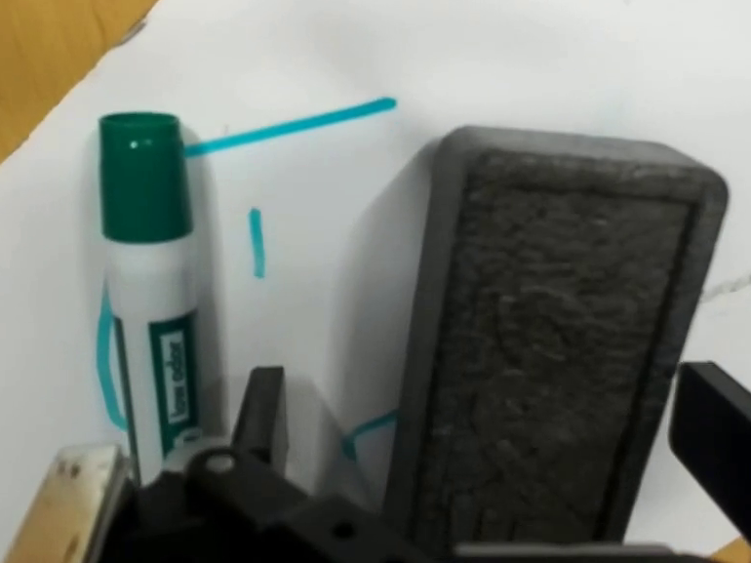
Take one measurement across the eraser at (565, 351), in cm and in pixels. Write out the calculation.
True size ≈ 5.2 cm
Edge pixels: (408, 329), (675, 368)
Size in pixels = √((675 − 408)² + (368 − 329)²) = 270 px
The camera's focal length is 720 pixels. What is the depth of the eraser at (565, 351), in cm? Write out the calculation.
Distance = focal length × true size / size in pixels = 720 × 5.2 / 270 = 13.9 cm
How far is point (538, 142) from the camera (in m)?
0.138
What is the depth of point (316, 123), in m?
0.153
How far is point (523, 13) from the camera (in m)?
0.147
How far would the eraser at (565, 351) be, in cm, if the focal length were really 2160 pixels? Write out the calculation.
Distance = focal length × true size / size in pixels = 2160 × 5.2 / 270 = 41.6 cm
